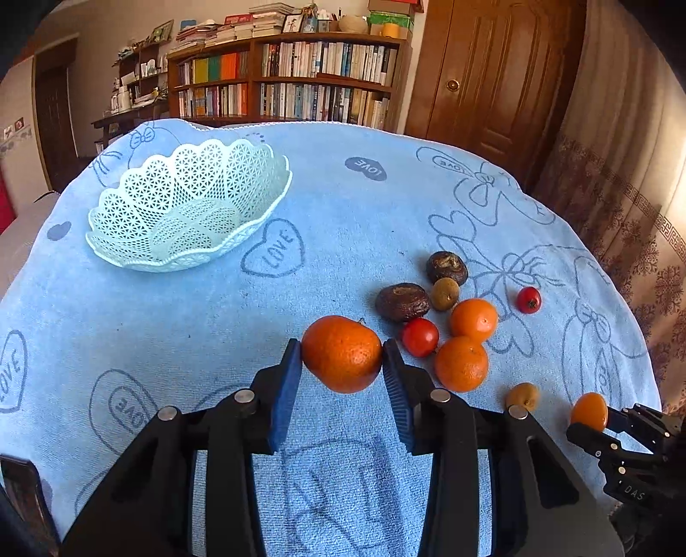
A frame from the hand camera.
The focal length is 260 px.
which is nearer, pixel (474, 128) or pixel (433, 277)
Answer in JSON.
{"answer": "pixel (433, 277)"}
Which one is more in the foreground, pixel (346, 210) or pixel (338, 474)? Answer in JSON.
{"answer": "pixel (338, 474)"}
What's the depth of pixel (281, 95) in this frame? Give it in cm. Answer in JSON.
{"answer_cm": 119.3}
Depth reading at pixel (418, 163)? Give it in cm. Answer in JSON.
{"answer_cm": 44.2}
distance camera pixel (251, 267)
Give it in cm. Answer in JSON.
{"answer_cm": 22.0}
